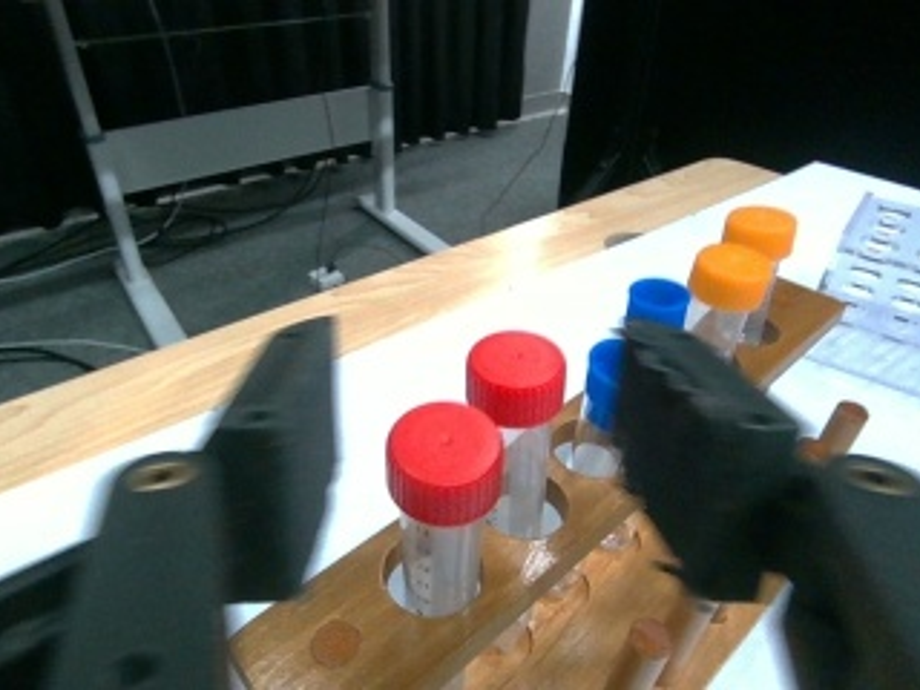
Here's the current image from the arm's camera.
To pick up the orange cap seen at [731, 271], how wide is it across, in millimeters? 21 millimetres
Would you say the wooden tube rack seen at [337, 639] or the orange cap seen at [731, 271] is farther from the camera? The orange cap
